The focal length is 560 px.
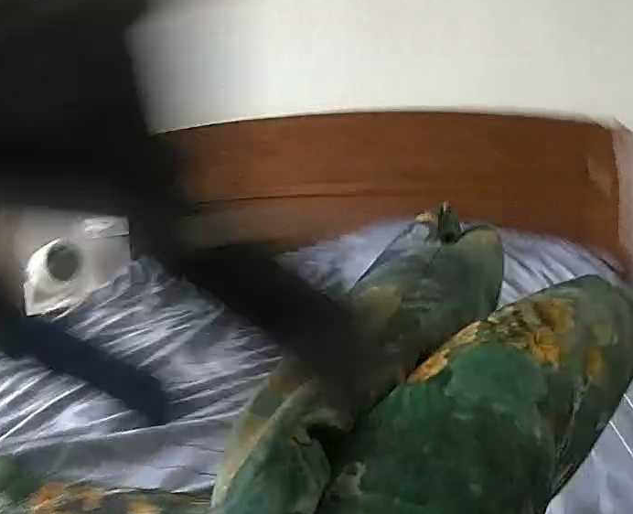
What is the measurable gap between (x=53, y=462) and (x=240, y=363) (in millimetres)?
443

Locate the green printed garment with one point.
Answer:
(401,472)

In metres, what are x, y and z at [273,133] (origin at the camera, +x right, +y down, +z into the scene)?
(-0.149, -0.453, 2.008)

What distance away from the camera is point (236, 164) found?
2.042m

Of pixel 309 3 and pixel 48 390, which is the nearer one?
pixel 48 390

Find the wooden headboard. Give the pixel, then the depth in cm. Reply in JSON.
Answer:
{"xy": [401, 161], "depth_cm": 190.5}

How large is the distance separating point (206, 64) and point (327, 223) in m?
0.842

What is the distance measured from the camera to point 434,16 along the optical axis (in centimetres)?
194.6

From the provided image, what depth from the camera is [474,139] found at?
1.853 meters

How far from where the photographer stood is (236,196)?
2046 millimetres

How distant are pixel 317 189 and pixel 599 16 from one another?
49.88 inches

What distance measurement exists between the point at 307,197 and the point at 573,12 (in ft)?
4.041

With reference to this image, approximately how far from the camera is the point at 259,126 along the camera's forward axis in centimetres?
201.9

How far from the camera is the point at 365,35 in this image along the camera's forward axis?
200.8 centimetres

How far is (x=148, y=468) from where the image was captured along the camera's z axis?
0.576m

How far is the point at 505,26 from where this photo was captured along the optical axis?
1890mm

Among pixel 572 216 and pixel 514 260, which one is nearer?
pixel 514 260

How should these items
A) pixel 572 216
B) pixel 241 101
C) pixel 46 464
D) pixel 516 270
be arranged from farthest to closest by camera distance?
pixel 241 101 > pixel 572 216 > pixel 516 270 > pixel 46 464

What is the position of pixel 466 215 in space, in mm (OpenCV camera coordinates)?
(496, -153, 1849)
